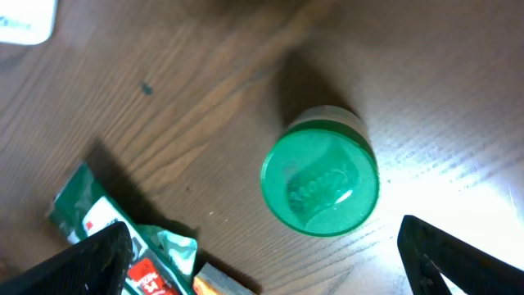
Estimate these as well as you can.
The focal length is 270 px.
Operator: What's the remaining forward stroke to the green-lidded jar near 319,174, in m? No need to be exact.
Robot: roughly 0.05 m
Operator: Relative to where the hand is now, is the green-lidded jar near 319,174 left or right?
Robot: right
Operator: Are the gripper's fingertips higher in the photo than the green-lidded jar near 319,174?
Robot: no
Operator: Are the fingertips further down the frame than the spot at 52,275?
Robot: no
